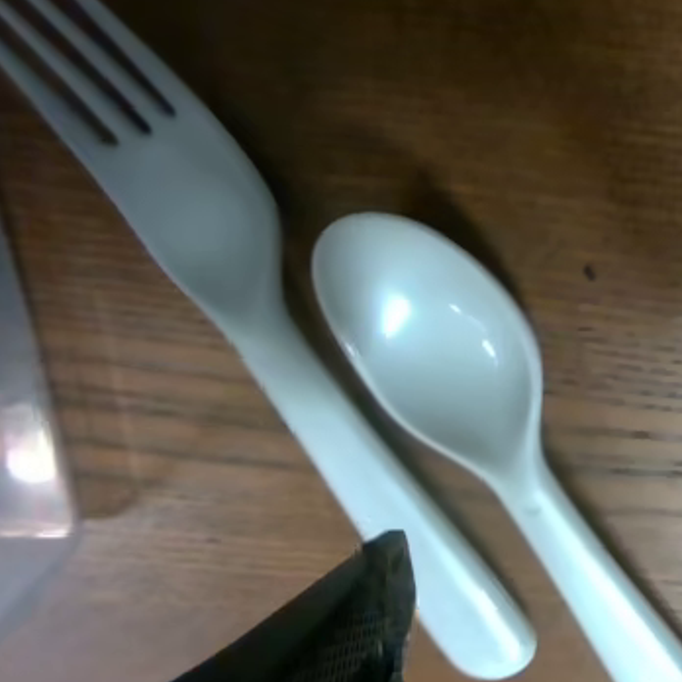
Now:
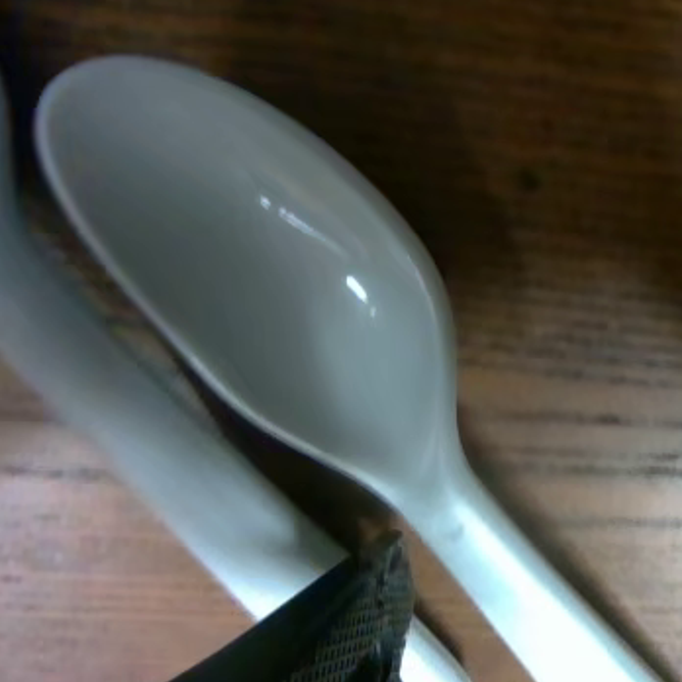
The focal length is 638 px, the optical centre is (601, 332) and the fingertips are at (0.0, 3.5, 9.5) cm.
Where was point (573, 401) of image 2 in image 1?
[617, 421]
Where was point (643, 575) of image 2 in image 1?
[666, 554]
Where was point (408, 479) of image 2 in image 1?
[505, 472]
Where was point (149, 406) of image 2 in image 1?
[342, 417]
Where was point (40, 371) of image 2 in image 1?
[273, 393]
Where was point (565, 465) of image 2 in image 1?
[610, 467]
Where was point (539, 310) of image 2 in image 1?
[596, 357]
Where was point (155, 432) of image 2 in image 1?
[341, 433]
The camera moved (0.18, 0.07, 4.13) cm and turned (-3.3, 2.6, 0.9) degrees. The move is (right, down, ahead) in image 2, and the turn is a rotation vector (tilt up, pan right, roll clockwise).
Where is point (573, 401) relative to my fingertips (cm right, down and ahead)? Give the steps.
Same point in image 1: (617, 421)
Lens distortion: small
With the camera's turn undone = (617, 421) rotated by (3.3, -2.6, -0.9) degrees = (589, 384)
Shift in y = 384 − 401 = -17 px
Pixels from centre = 384 − 332 = 52 px
Depth = (focal length × move down − pixels from centre × move ahead) ÷ shift = (638 × 0.07 − 52 × 4.13) ÷ (-17) = (44.66 − 214.76) ÷ (-17) = -170.1 ÷ (-17) = 10.0 cm
Right of the camera = (x − centre x) × depth ÷ focal length = (573 − 601) × 10.0 ÷ 638 = -0.4 cm
Down from the camera = (y − centre y) × depth ÷ focal length = (401 − 332) × 10.0 ÷ 638 = 1.1 cm
From the fingertips = (right, down, depth) − fingertips = (-0.4, 1.1, 10.0) − (0.0, 3.5, 9.5) = (-0.4, -2.4, 0.5) cm
Between the fingers? no
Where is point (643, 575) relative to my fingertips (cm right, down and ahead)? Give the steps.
Same point in image 1: (666, 554)
Lens distortion: small
With the camera's turn undone = (666, 554) rotated by (3.3, -2.6, -0.9) degrees = (639, 512)
Shift in y = 512 − 575 = -63 px
Pixels from centre = 512 − 332 = 180 px
Depth = (focal length × move down − pixels from centre × move ahead) ÷ shift = (638 × 0.07 − 180 × 4.13) ÷ (-63) = (44.66 − 743.4) ÷ (-63) = -698.74 ÷ (-63) = 11.1 cm
Right of the camera = (x − centre x) × depth ÷ focal length = (643 − 601) × 11.1 ÷ 638 = 0.7 cm
Down from the camera = (y − centre y) × depth ÷ focal length = (575 − 332) × 11.1 ÷ 638 = 4.2 cm
From the fingertips = (right, down, depth) − fingertips = (0.7, 4.2, 11.1) − (0.0, 3.5, 9.5) = (0.7, 0.7, 1.6) cm
Between the fingers? maybe
